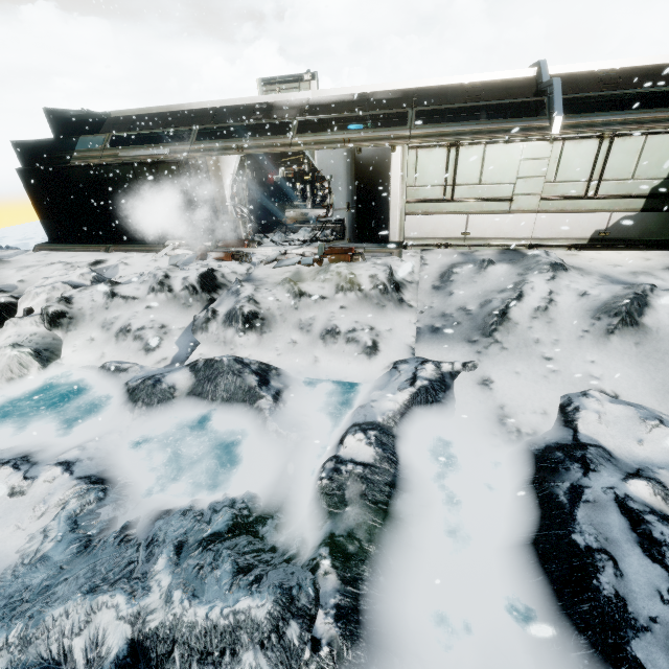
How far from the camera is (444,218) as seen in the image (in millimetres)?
9977

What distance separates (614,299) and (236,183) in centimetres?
1004

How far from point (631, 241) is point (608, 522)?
8.90 meters

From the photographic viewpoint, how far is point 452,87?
34.8ft

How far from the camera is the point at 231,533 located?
3807mm

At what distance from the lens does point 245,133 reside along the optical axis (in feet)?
53.5

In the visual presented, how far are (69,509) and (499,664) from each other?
5.09 m

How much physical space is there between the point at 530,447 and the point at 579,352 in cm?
251

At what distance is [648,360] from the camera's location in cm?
583

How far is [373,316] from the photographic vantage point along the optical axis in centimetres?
771

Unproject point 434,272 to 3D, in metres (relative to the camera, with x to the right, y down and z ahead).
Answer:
(2.77, -1.73, 9.30)

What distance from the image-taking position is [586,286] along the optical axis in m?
7.16

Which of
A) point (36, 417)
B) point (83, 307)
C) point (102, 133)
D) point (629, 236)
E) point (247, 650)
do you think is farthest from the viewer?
point (102, 133)

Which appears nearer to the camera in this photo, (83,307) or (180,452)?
(180,452)

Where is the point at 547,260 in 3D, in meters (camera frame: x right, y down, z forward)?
(4.94, -1.71, 7.77)

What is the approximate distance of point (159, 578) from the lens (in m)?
3.24

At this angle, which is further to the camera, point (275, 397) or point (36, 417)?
point (36, 417)

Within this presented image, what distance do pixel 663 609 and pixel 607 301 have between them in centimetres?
545

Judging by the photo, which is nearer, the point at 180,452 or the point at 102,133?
the point at 180,452

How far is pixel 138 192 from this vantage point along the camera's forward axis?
38.9 ft

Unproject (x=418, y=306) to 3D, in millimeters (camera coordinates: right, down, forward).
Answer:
(2060, -678, 8188)

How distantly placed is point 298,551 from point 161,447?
311 cm

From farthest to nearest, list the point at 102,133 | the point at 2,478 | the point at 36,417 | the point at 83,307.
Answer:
1. the point at 102,133
2. the point at 83,307
3. the point at 36,417
4. the point at 2,478
